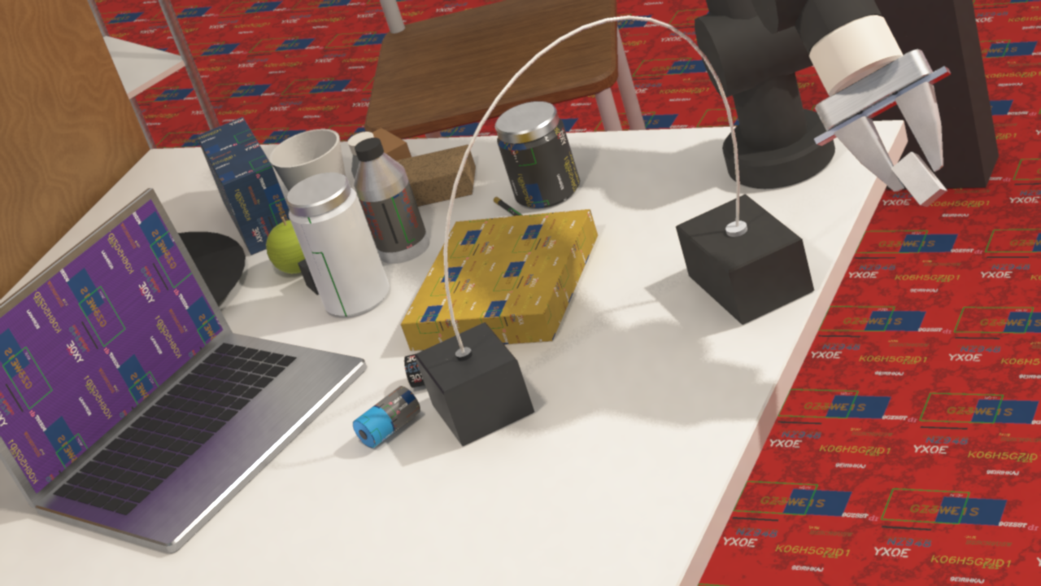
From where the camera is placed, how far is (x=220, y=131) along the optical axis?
7.930 feet

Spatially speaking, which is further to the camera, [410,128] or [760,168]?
[410,128]

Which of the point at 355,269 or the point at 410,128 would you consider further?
the point at 410,128

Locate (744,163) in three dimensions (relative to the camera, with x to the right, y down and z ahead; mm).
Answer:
(240, -139, 2138)

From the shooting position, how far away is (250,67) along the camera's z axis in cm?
493.1

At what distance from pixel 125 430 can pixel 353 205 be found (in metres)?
0.333

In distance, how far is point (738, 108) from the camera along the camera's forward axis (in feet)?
7.014

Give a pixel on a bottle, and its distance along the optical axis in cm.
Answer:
(389, 204), 218.9 cm

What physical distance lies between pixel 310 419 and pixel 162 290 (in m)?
0.240

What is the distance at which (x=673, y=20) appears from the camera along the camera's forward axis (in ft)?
14.728

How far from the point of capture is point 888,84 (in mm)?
1699

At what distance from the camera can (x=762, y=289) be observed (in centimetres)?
192.9

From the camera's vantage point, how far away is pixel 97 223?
8.298 feet

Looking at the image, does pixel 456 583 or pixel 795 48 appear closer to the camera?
pixel 456 583

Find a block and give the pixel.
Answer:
(919,179)

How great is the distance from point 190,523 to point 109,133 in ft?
2.867

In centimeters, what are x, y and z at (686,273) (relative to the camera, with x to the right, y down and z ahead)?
(17.0, -2.0, 204.8)

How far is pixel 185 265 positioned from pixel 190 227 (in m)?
0.320

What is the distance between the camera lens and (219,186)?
237.6 centimetres
